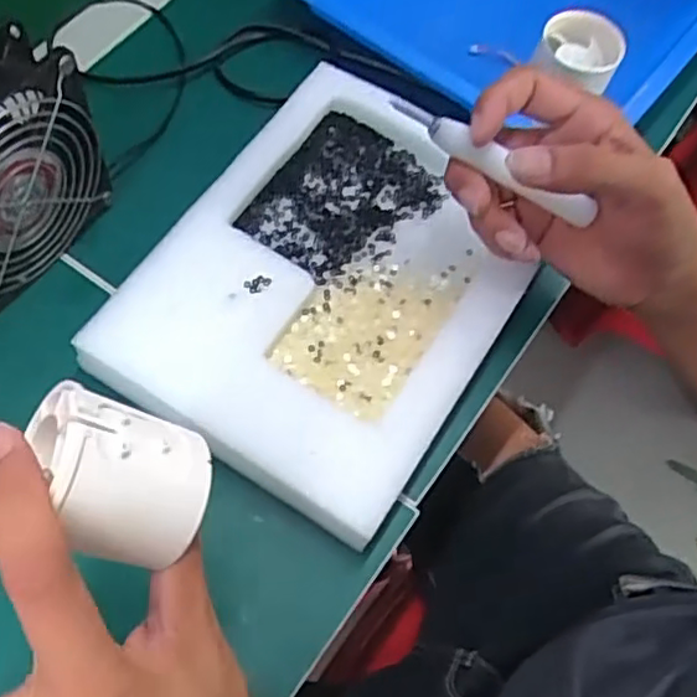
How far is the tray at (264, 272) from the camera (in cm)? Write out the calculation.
Edge pixels: (424, 130), (211, 451)
Physical size: about 21.9 cm
Apparent size = sqrt((424 - 211)^2 + (451 - 130)^2) = 385 px
Focal length: about 740 px
Depth = focal length * physical size / apparent size = 740 * 21.9 / 385 = 42.1 cm
